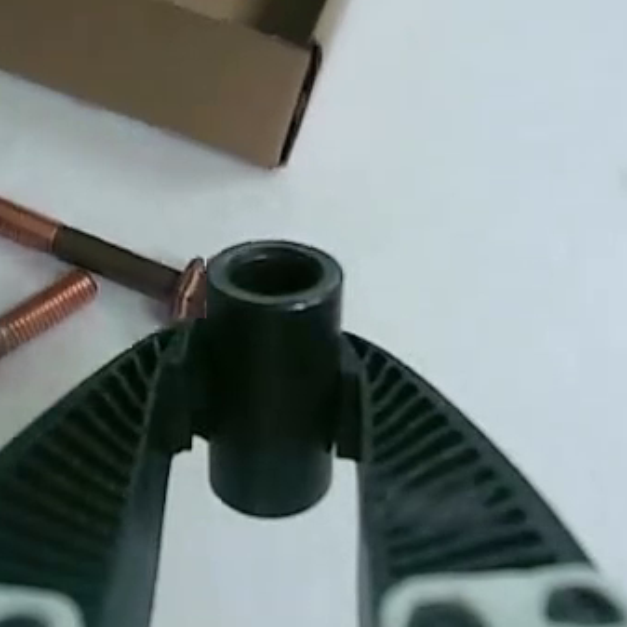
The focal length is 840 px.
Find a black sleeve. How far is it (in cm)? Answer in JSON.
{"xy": [272, 434], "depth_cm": 12.6}
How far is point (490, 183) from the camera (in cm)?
29.5
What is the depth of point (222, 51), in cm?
24.2
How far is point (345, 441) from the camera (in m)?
0.130
